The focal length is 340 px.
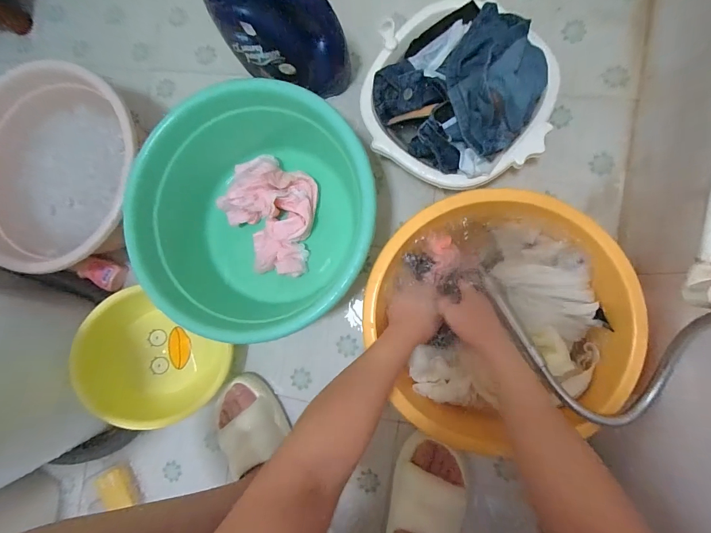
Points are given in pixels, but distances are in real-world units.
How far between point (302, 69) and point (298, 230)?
0.26m

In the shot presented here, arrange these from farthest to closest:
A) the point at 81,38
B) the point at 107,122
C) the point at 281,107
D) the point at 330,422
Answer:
1. the point at 81,38
2. the point at 107,122
3. the point at 281,107
4. the point at 330,422

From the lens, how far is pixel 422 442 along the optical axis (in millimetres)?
566

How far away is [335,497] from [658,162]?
596mm

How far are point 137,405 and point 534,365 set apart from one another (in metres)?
0.63

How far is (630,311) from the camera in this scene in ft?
1.38

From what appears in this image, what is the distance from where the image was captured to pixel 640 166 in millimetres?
516

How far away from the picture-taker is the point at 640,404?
408 millimetres

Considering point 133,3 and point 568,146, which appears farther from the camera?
point 133,3

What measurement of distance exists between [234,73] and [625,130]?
27.99 inches

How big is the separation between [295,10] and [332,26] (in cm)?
5.7

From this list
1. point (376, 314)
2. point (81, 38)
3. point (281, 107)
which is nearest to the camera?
point (376, 314)

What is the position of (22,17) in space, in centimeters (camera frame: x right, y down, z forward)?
(-73.0, -54.6, 74.1)

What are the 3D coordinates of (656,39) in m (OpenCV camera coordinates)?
(0.474, -0.358, 0.534)

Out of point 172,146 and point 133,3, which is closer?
point 172,146

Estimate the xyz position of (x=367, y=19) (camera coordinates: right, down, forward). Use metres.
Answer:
(0.022, -0.459, 0.629)

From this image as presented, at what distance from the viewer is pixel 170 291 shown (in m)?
0.53

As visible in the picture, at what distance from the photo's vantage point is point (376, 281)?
479 mm

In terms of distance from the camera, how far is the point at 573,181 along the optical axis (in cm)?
58.0

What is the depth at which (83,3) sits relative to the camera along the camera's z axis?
743 millimetres

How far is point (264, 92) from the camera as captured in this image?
0.51 m

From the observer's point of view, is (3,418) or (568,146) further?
(3,418)

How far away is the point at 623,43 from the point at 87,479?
1260 millimetres
